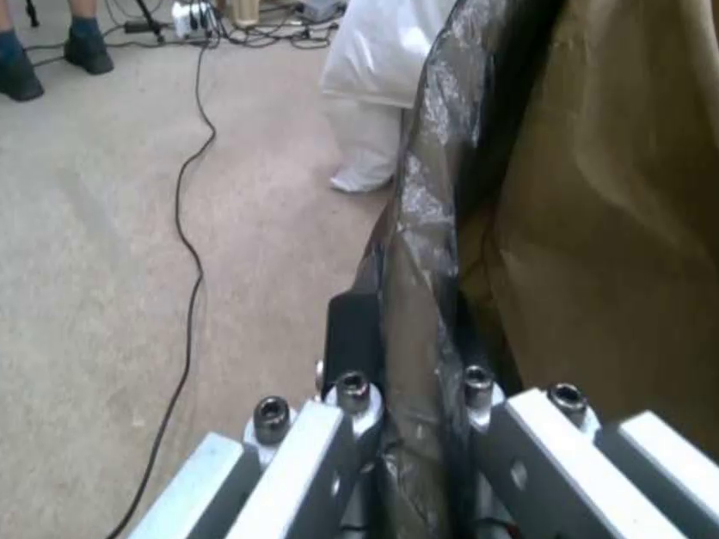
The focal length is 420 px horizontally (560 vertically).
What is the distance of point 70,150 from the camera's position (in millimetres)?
1137

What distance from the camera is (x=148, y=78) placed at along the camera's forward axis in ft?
4.819

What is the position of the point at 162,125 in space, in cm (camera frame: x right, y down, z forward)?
(-58.2, -31.9, 124.5)

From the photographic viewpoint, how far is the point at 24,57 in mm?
1343

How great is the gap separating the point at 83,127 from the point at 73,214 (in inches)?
15.00

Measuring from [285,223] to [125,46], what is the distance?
4.042ft

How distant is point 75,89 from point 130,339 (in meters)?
1.028

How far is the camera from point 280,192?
1.026 metres

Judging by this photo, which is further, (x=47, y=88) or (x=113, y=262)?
(x=47, y=88)

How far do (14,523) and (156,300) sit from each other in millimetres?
330

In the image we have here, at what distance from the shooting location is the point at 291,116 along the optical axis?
1.303m

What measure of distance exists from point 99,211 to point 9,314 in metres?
0.265

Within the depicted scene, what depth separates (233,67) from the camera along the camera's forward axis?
1.567m

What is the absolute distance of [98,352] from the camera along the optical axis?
0.703 m

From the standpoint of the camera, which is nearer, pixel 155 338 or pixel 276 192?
pixel 155 338

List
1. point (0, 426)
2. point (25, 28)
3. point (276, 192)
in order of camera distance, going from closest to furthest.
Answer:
point (0, 426) → point (276, 192) → point (25, 28)

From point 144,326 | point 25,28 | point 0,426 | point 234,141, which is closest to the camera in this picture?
point 0,426

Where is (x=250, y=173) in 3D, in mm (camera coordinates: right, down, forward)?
(-278, -185, 1083)

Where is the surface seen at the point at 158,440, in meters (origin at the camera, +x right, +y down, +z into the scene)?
(-0.289, 0.185, 0.605)

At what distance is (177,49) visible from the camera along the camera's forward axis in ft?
5.499

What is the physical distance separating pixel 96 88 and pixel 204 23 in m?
0.523

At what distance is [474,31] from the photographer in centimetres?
14.0

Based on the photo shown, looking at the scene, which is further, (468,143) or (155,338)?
(155,338)
